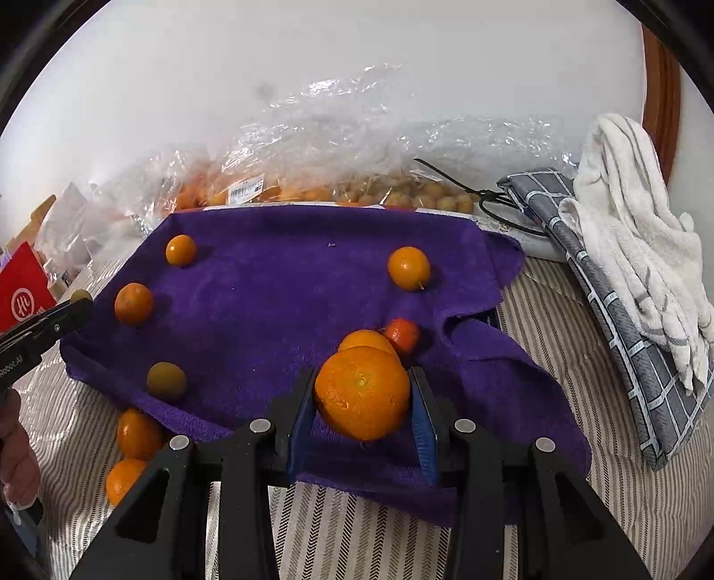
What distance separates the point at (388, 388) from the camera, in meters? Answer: 0.096 meters or so.
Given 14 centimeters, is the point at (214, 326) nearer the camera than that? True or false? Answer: false
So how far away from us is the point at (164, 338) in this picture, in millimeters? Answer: Close to 177 millimeters.
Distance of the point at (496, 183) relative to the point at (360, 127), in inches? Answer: Roughly 6.9 inches in a straight line.
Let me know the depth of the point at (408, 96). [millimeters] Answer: I'd estimate 237 millimeters.
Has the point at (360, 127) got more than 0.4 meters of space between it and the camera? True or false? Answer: false
